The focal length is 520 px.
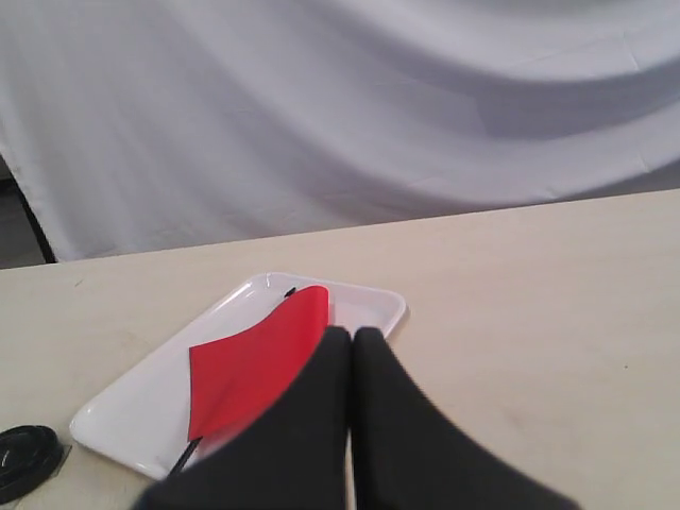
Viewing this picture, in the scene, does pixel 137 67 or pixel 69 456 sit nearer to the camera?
pixel 69 456

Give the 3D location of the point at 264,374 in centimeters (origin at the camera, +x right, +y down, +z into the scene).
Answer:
(-6.1, 11.6, 42.8)

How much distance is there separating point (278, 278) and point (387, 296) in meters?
0.137

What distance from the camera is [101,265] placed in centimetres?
72.4

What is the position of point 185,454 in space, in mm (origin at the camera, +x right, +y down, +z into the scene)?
(-107, 155, 370)

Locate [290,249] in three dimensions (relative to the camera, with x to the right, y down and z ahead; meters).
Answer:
(-0.064, 0.022, 0.691)

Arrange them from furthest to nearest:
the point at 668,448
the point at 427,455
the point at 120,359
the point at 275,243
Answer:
1. the point at 275,243
2. the point at 120,359
3. the point at 668,448
4. the point at 427,455

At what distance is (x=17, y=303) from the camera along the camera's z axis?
650 mm

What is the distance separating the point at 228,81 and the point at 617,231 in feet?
1.806

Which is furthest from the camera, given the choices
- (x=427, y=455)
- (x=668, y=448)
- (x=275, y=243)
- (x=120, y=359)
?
(x=275, y=243)

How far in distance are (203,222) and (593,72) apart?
647mm

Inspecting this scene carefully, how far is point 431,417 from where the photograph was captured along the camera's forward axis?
80mm

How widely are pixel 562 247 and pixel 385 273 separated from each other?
20.3 cm

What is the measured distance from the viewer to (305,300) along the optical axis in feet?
1.667

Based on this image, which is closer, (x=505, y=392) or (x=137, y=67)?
(x=505, y=392)

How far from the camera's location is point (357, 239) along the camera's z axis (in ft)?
2.262

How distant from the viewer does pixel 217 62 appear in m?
0.751

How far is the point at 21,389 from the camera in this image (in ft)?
1.607

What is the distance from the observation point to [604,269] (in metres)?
0.542

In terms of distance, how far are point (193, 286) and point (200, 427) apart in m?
0.259

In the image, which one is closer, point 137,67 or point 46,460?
point 46,460

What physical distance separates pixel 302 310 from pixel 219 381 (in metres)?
0.100

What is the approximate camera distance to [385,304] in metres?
0.527
